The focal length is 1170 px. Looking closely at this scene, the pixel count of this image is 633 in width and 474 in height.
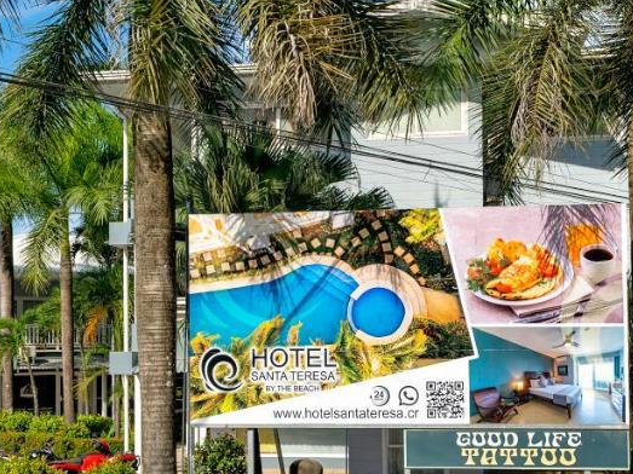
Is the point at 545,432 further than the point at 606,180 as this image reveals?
No

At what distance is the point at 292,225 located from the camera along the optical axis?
1531 centimetres

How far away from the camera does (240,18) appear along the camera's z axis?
1399 cm

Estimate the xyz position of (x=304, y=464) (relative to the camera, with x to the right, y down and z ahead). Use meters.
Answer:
(-0.18, 3.28, 16.84)

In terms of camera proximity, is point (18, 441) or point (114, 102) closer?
point (114, 102)

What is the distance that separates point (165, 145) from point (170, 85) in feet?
4.36

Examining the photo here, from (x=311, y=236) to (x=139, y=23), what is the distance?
3.57 m

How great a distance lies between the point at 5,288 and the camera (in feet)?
118

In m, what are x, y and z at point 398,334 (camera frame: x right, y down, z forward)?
(1.02, 1.22, 14.76)

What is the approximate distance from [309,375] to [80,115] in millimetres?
7500

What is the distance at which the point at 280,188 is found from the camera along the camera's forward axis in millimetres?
21594

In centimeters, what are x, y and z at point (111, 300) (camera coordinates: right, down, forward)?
(-559, 174, 3159)

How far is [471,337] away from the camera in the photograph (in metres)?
14.6

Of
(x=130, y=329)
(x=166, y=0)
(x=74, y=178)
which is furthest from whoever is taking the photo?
(x=74, y=178)

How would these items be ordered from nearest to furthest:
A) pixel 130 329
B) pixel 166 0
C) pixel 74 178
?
pixel 166 0, pixel 130 329, pixel 74 178

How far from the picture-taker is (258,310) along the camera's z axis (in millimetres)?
15132

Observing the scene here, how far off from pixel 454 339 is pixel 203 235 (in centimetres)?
353

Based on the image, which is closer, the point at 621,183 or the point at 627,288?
the point at 627,288

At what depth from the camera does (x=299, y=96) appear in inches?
519

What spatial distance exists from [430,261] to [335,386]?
197 cm

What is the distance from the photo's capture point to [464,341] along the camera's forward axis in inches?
575

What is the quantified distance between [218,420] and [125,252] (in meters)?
10.7

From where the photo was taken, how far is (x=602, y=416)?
1433 centimetres
